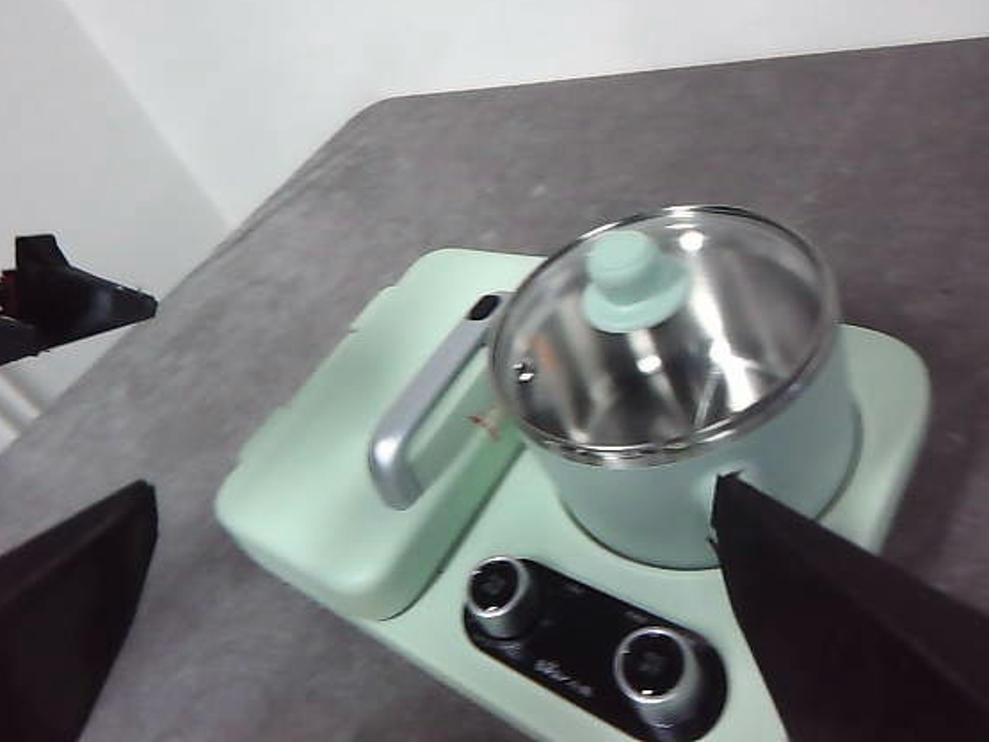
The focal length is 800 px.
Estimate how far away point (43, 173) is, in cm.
140.0
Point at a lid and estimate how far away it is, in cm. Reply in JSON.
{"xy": [675, 328], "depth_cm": 35.4}
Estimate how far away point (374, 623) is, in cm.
42.5
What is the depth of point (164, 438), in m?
0.741
